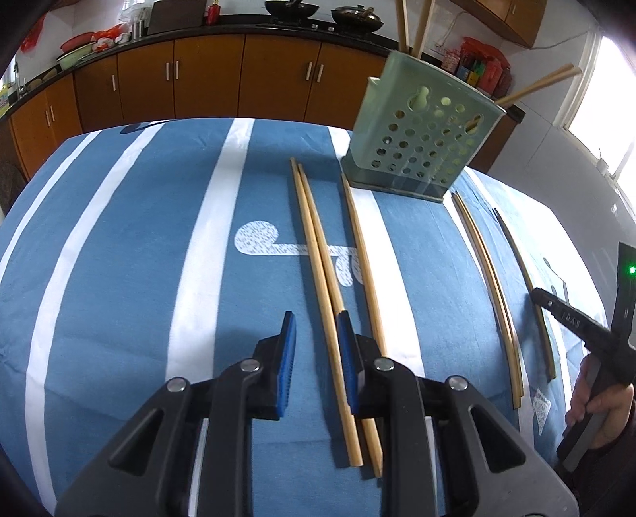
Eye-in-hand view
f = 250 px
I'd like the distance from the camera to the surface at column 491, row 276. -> roughly 20.4 cm
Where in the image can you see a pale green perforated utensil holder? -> column 417, row 143
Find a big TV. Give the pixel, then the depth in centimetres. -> not visible
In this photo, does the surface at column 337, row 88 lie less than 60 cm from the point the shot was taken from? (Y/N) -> N
